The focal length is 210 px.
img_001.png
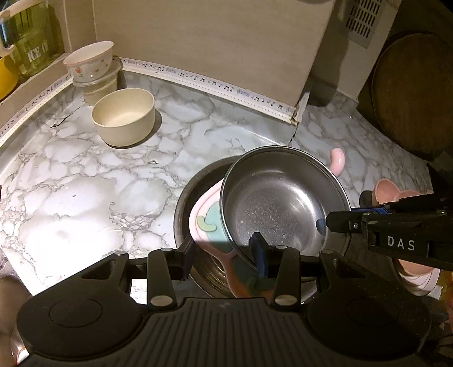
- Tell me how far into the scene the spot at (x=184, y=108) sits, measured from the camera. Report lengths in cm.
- The camera is 40.4 centimeters from the spot at (x=184, y=108).
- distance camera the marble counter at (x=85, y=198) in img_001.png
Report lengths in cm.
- I'd say 27.1 centimeters.
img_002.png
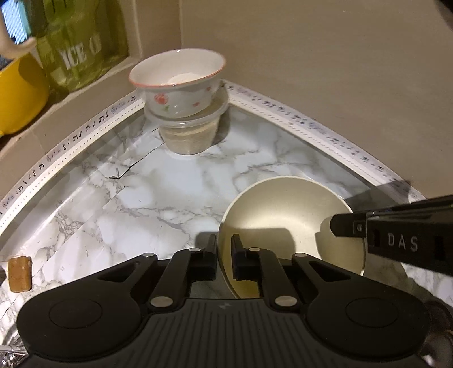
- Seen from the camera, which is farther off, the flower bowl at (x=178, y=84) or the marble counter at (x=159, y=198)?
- Farther: the marble counter
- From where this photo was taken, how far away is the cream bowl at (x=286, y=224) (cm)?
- Roughly 19.6 centimeters.
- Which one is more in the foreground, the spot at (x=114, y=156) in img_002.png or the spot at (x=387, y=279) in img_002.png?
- The spot at (x=387, y=279) in img_002.png is closest.
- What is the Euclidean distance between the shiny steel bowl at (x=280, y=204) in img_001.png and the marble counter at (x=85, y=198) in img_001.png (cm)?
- Looks like 27.3 centimeters.
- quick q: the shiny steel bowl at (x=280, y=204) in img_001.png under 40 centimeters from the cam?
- Yes.
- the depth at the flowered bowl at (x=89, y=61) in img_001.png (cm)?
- Close to 28.3 centimeters.
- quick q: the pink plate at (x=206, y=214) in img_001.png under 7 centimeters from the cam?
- No.
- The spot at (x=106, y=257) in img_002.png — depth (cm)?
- Around 21.2 centimeters.
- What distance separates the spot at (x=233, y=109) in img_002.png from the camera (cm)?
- It's about 29.8 centimeters away.
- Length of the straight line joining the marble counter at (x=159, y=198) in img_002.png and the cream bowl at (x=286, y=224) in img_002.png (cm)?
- Around 15.7 centimeters, point to point.
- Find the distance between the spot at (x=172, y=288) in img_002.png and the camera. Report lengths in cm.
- Estimated at 6.8 centimeters.
